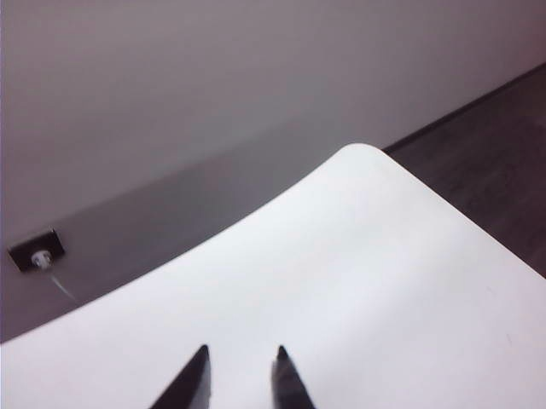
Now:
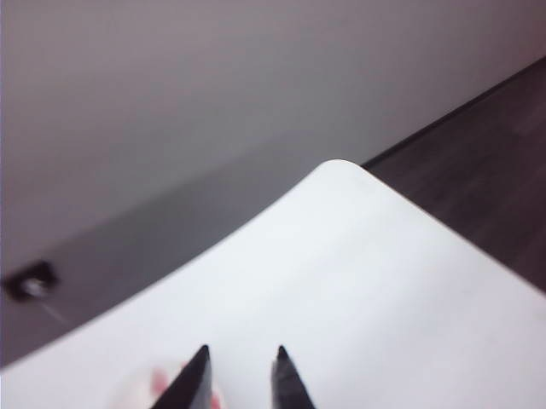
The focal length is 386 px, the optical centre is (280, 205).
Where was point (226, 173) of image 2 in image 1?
[240, 153]
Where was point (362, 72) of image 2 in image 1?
[385, 53]
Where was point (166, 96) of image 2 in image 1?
[182, 68]
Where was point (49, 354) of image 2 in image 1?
[53, 330]
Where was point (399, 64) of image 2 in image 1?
[424, 47]
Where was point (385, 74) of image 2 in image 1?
[409, 57]
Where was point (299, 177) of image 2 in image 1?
[313, 161]
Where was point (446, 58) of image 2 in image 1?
[473, 44]
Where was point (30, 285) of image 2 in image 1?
[39, 256]
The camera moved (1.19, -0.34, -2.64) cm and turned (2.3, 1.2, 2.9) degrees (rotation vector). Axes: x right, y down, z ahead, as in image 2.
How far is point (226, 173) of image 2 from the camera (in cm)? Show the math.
Match in image 1: (240, 153)
Lens distortion: small
Corrected for the turn = (240, 153) rotated by (-2.3, -1.2, -2.9) degrees = (230, 171)
Parallax in x = 230 - 226 = 4 px, too small to triangulate
Depth by eye ≈ 102.6 cm
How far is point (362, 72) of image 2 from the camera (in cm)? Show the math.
Match in image 1: (385, 53)
Lens distortion: small
Corrected for the turn = (385, 53) rotated by (-2.3, -1.2, -2.9) degrees = (368, 67)
Parallax in x = 368 - 362 = 6 px, too small to triangulate
Depth by eye ≈ 118.0 cm
